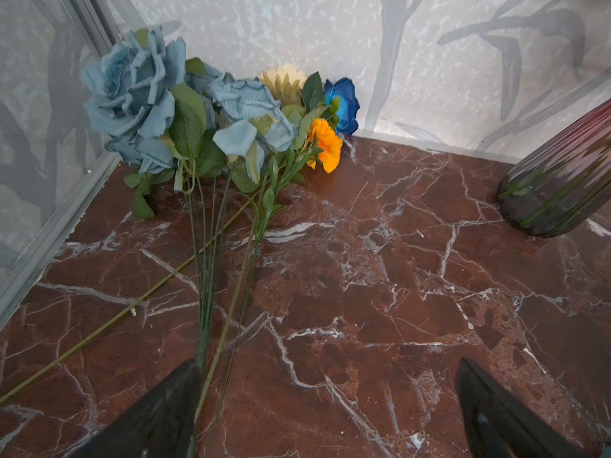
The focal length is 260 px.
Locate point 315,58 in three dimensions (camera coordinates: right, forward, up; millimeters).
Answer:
(16, 368, 229)

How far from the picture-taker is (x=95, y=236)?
0.298 meters

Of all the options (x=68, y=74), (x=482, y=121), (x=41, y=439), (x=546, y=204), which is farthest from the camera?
(x=482, y=121)

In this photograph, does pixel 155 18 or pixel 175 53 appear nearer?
pixel 175 53

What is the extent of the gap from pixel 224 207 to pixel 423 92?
33.1cm

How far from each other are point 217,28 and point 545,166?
450 millimetres

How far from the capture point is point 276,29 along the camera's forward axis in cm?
34.9

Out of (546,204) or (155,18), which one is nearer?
(546,204)

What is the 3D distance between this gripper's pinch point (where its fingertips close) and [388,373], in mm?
182

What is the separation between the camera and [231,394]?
0.229m

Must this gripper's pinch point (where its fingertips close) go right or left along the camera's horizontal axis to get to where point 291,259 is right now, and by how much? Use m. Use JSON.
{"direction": "left", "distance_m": 0.022}

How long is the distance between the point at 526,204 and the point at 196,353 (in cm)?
40.7

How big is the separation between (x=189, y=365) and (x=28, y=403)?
9.23 inches

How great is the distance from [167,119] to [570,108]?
0.544 meters

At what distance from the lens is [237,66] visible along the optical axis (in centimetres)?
39.6

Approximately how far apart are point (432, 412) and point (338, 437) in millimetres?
89

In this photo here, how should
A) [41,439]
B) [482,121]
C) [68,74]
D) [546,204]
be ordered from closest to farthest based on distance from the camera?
[41,439] < [546,204] < [68,74] < [482,121]

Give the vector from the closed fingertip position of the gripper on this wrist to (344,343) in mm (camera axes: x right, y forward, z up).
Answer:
(32, 159, -56)

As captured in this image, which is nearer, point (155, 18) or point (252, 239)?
point (252, 239)

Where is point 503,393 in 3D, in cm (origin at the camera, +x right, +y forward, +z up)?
(5.7, 6.8, -4.4)

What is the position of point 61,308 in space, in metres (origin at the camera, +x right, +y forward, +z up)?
(-0.225, 0.260, -0.069)

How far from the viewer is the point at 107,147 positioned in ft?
0.935

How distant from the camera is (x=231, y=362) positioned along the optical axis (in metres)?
0.242

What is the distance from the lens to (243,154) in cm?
26.4

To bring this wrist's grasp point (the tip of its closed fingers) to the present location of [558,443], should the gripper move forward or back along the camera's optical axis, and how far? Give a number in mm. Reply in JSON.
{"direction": "back", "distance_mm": 41}

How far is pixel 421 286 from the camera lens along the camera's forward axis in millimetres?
285

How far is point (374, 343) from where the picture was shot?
25.3cm
